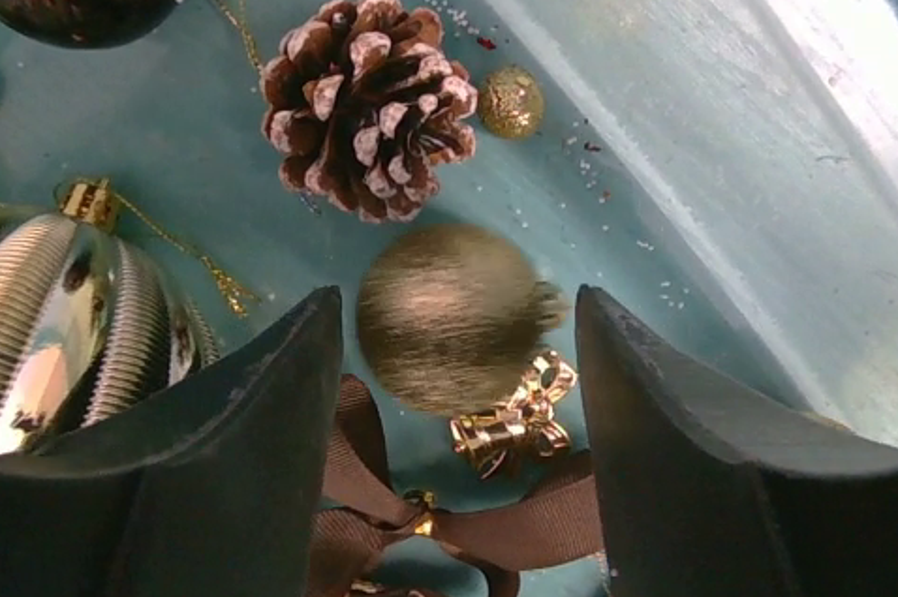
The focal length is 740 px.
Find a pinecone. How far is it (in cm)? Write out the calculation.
Pixel: (371, 106)
Edge pixels: (269, 106), (476, 106)
Size in pixels = 476 - 269 = 207 px
Physical size ≈ 3.5 cm
Distance = focal length × physical size / size in pixels = 740 × 3.5 / 207 = 12.5 cm
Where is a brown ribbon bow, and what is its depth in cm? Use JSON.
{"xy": [549, 528], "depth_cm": 17.2}
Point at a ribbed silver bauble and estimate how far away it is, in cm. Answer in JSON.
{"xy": [15, 325], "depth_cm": 10.4}
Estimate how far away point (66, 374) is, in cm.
10.5
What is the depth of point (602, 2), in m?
0.152
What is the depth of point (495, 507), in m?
0.184
